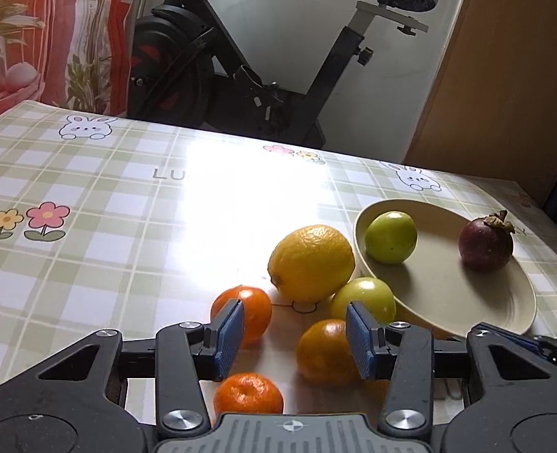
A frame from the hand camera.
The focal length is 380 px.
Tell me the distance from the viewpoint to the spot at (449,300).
30.9 centimetres

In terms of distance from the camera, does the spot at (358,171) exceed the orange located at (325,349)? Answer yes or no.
yes

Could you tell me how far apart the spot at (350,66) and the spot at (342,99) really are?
13.3 centimetres

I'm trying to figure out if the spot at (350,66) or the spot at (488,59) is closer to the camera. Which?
the spot at (488,59)

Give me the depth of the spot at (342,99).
132.7 centimetres

